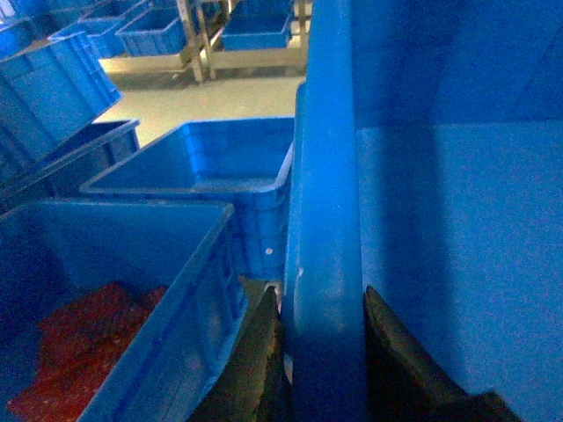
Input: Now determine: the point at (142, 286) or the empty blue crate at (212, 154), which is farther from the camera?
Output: The farther one is the empty blue crate at (212, 154).
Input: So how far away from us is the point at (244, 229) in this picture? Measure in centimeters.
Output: Maybe 51.1 centimeters.
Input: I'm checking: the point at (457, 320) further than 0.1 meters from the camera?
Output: Yep.
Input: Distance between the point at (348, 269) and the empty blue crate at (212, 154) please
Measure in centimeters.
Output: 86.1 centimeters or so.
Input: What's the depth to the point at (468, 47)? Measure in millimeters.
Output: The point at (468, 47) sits about 222 millimeters away.
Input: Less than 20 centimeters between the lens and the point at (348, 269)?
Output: Yep.
